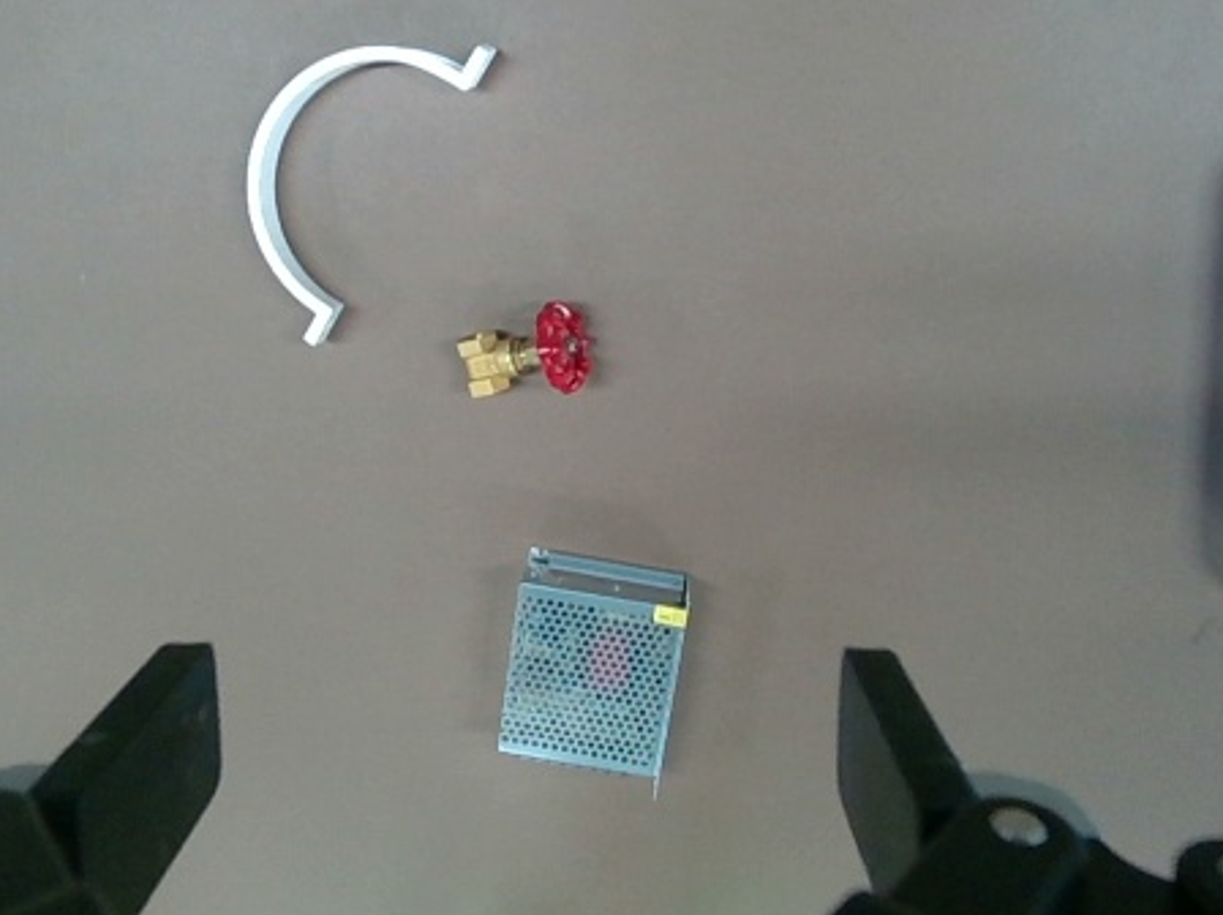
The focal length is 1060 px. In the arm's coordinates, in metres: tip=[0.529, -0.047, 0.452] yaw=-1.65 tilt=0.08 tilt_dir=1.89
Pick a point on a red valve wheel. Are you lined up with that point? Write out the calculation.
Red valve wheel: pixel (565, 344)
Going straight down, the gripper lands at: (639, 319)
Error right in the image ≈ -0.038 m
Error up in the image ≈ -0.008 m
Image right, in the arm's axes = (cos(yaw), sin(yaw)) = (cos(-1.65), sin(-1.65)) = (-0.079, -0.997)
Image up, in the arm's axes = (-sin(yaw), cos(yaw)) = (0.997, -0.079)
Move = error right * image right + error up * image up = -0.038 * (-0.079, -0.997) + (-0.008) * (0.997, -0.079) = (-0.005, 0.039) m
New position = tip + move = (0.529, -0.047) + (-0.005, 0.039) = (0.524, -0.008) m
Distance to move = sqrt((-0.005)^2 + 0.039^2) = 0.039 m
Lined up (within 0.02 m)? 0.039 >= 0.02, so no
